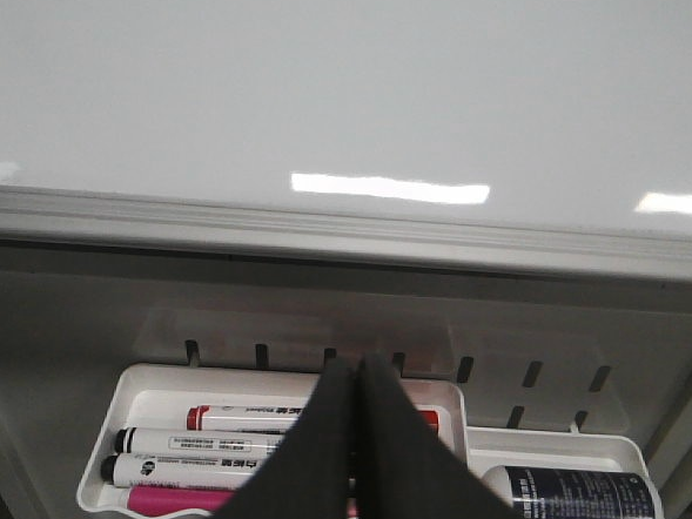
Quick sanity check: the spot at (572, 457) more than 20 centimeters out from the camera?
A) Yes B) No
A
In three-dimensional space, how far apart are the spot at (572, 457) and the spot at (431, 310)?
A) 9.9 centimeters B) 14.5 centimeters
B
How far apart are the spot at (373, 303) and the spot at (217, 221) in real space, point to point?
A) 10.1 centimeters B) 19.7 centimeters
A
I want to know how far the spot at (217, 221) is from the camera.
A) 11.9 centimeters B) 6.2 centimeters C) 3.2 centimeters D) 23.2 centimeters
D
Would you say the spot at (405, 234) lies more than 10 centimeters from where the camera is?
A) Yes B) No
A
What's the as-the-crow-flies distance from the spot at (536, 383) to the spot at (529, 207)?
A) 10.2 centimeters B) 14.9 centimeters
B
